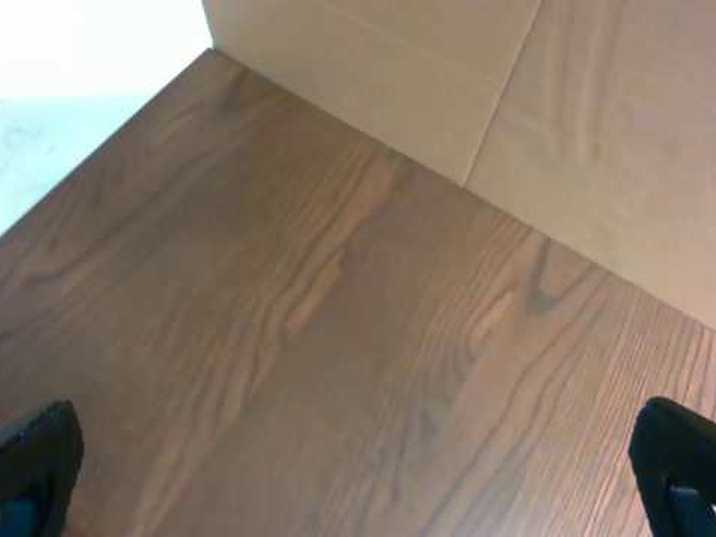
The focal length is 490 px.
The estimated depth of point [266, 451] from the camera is nineteen inches.
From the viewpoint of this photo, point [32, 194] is twenty-three inches away.
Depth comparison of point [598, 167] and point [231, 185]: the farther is point [231, 185].
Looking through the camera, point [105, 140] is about twenty-five inches away.
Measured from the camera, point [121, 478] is nineteen inches away.
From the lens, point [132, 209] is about twenty-three inches away.
